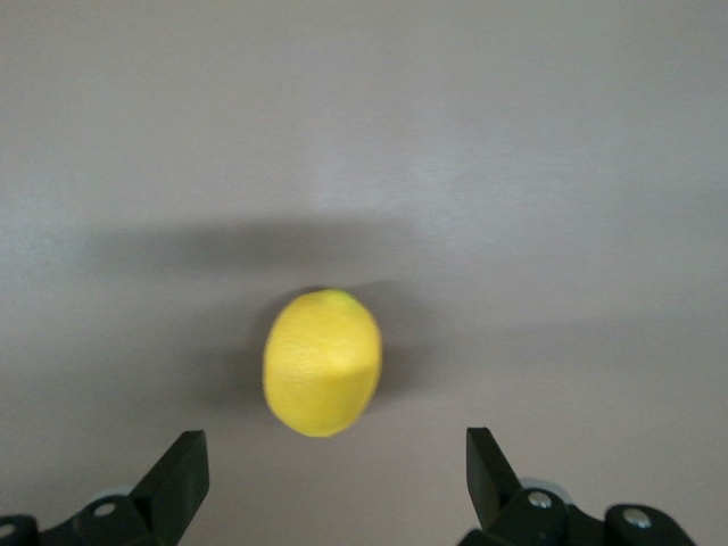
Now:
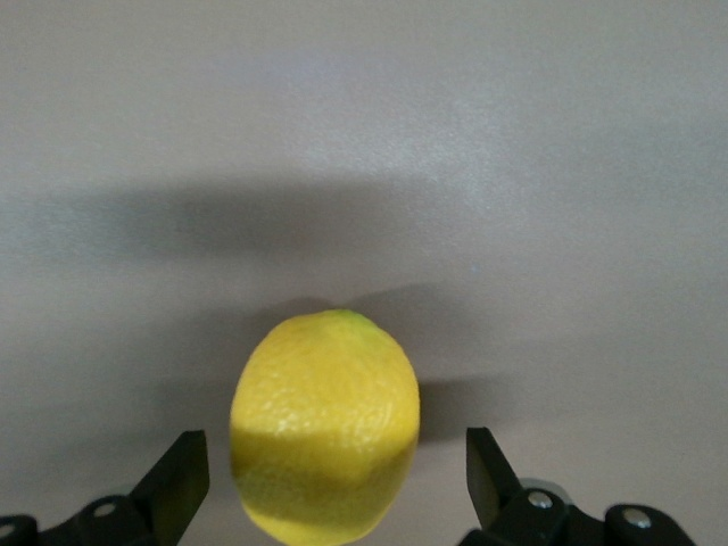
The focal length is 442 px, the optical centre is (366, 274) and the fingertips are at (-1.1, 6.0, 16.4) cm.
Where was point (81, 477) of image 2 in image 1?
[143, 420]
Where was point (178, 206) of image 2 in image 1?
[220, 233]
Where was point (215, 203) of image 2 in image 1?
[247, 231]
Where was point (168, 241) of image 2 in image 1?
[212, 256]
